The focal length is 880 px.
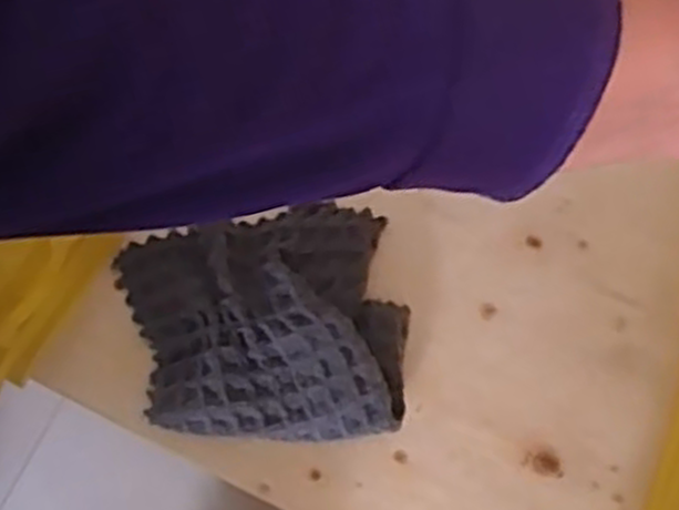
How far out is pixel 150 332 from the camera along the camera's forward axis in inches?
17.05

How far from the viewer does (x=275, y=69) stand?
9.19 inches

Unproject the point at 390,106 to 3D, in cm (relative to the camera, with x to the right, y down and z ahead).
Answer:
(1.4, -4.2, 24.7)

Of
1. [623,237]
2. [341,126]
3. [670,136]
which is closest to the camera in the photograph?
[341,126]

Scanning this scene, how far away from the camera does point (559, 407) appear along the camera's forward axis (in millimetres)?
417

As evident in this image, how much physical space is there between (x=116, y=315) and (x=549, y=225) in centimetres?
22.4

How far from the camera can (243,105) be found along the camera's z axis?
23.8 centimetres

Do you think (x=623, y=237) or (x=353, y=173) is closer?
(x=353, y=173)

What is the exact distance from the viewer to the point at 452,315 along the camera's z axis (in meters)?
0.436

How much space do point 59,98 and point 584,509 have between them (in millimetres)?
298

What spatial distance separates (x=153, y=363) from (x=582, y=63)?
261 mm

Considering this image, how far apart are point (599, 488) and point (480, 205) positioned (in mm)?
152

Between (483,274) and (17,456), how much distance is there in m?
0.571

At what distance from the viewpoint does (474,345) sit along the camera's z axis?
1.414 feet

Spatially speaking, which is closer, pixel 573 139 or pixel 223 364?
pixel 573 139

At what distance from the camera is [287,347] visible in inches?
16.21

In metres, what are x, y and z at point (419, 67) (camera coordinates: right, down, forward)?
(0.022, -0.052, 0.244)

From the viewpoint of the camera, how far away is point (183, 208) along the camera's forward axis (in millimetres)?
266

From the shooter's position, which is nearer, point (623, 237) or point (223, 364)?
point (223, 364)

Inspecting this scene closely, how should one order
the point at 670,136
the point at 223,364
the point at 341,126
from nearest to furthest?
the point at 341,126 → the point at 670,136 → the point at 223,364

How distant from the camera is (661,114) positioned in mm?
277

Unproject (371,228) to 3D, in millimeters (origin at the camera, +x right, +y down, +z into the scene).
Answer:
(16, -13, 443)

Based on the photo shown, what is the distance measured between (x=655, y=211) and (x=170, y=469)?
0.549 metres
